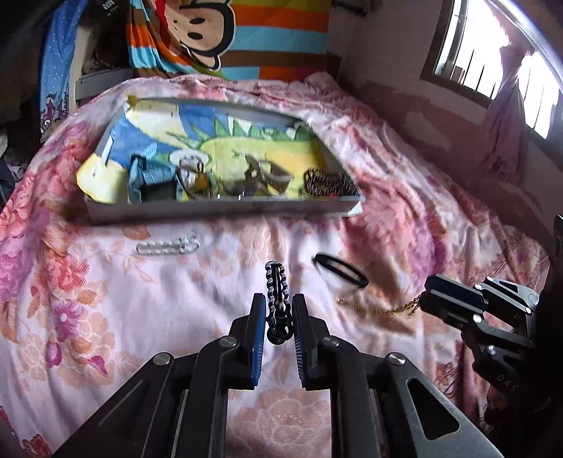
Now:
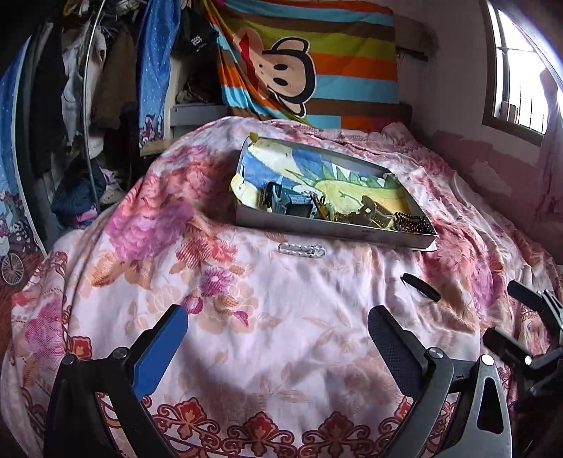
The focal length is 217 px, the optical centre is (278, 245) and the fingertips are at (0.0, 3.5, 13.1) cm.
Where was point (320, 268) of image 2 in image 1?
[191, 271]
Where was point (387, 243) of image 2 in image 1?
[295, 212]
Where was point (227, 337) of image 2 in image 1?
[90, 392]
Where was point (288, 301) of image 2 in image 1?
[149, 330]
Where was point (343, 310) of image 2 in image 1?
[223, 330]
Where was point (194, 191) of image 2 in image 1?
[61, 186]
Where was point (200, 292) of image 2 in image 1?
[56, 336]
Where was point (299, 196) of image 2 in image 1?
[159, 172]
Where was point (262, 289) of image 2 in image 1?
[117, 319]
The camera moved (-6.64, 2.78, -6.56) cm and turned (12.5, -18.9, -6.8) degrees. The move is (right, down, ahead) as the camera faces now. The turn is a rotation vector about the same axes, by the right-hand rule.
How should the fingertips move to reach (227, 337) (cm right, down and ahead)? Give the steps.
In image 1: (90, 392)
Lens distortion: too large to triangulate
Depth ≈ 15.9 cm
Right of the camera ≈ -4.1 cm
Down from the camera ≈ 7.3 cm
Offset = (right, down, depth) − fingertips = (-4.1, 7.3, 15.9) − (0.0, 3.5, 13.1) = (-4.1, 3.8, 2.8) cm
Would closing now pinch that exact spot? no
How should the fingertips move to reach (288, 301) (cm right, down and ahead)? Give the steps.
In image 1: (149, 330)
Lens distortion: too large to triangulate
Depth ≈ 20.0 cm
Right of the camera = (x − centre x) × depth ÷ focal length = (288 − 278) × 20.0 ÷ 217 = 0.9 cm
Down from the camera = (y − centre y) × depth ÷ focal length = (301 − 245) × 20.0 ÷ 217 = 5.2 cm
Offset = (right, down, depth) − fingertips = (0.9, 5.2, 20.0) − (0.0, 3.5, 13.1) = (0.9, 1.7, 6.9) cm
Would closing now pinch that exact spot? no
